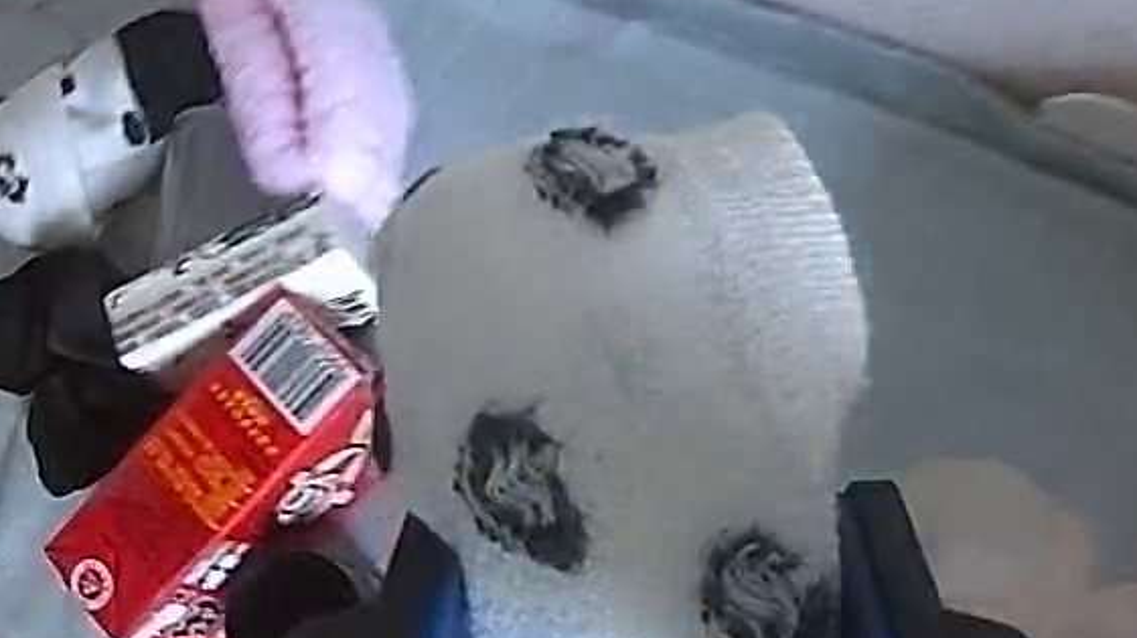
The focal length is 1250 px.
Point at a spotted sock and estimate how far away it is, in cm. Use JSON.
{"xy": [629, 347], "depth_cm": 11.8}
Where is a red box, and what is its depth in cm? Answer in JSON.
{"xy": [268, 428], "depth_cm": 26.1}
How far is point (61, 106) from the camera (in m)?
0.303
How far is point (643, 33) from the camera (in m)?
0.342
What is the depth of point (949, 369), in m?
0.298
